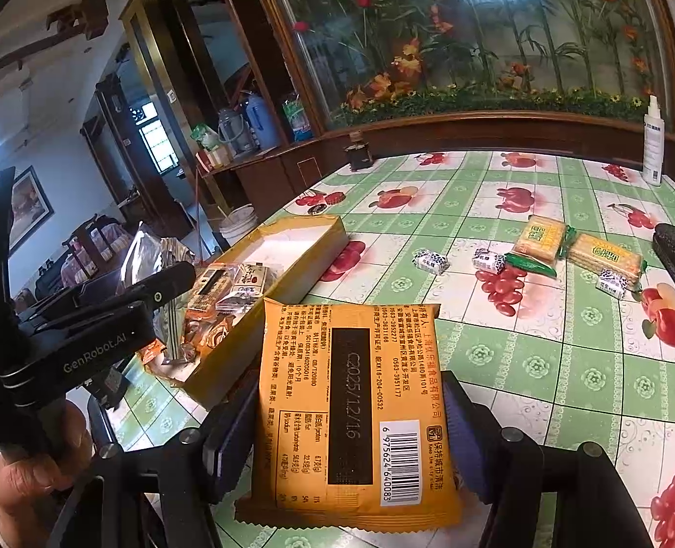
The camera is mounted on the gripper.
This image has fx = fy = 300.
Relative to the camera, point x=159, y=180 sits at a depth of 324.0 centimeters.
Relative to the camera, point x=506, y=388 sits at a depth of 18.4 centimeters.
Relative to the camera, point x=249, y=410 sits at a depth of 9.1 centimeters.
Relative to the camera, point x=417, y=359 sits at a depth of 10.6 centimeters.
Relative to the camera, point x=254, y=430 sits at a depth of 9.1 centimeters.
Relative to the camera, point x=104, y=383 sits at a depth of 29.1 centimeters.
